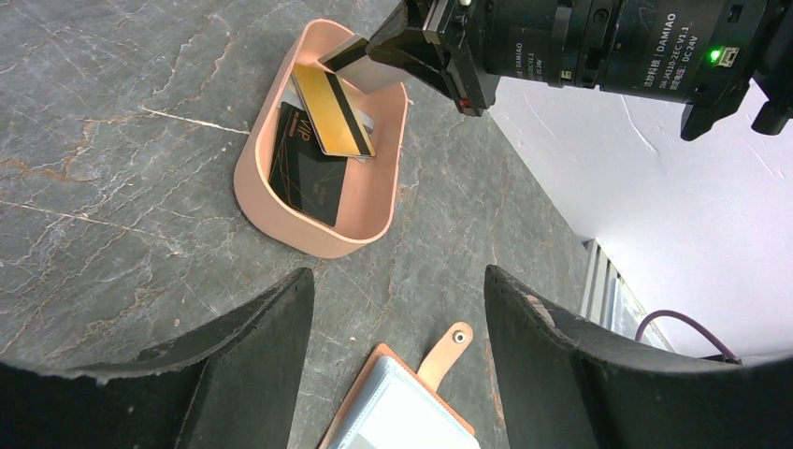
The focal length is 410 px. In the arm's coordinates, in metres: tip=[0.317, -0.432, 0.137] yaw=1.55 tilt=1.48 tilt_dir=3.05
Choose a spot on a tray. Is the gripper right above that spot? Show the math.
Tray: at (322, 238)
Where the gripper would land: (262, 350)
Error right in the picture ≈ 0.011 m
Error up in the picture ≈ 0.062 m
Picture right, in the arm's axes = (cos(yaw), sin(yaw)) = (cos(1.55), sin(1.55)) = (0.021, 1.000)
Picture up, in the arm's axes = (-sin(yaw), cos(yaw)) = (-1.000, 0.021)
Move = error right * picture right + error up * picture up = 0.011 * (0.021, 1.000) + 0.062 * (-1.000, 0.021) = (-0.062, 0.012) m
Target = tip + move = (0.317, -0.432) + (-0.062, 0.012) = (0.255, -0.420) m
Length of the move = sqrt((-0.062)^2 + 0.012^2) = 0.063 m
Lined up (within 0.02 m)? 0.063 >= 0.02, so no
